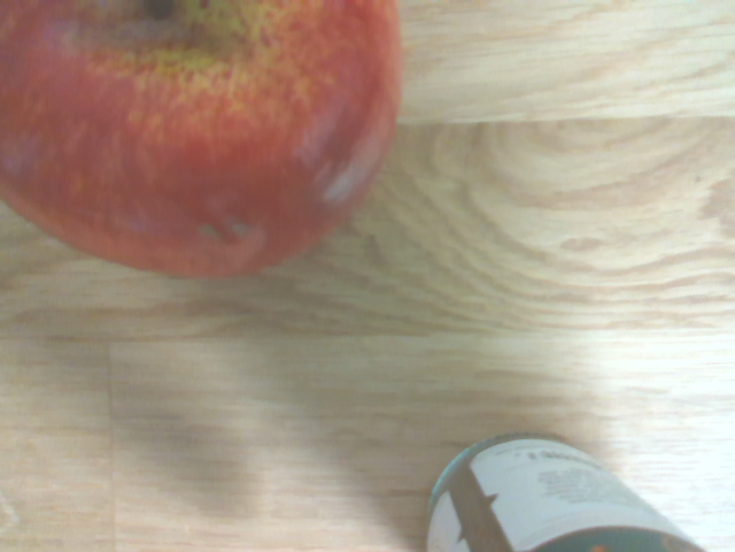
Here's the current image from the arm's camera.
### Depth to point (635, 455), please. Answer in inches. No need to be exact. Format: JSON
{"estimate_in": 6}

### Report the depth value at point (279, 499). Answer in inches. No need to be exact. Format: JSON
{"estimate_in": 6}

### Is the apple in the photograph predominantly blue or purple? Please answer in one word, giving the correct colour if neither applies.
Red

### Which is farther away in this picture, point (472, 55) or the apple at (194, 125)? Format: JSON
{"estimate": "point (472, 55)"}

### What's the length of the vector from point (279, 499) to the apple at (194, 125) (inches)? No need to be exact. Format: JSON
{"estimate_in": 4}

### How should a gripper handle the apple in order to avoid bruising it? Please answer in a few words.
Grip its sides gently.

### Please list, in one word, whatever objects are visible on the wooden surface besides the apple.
Can

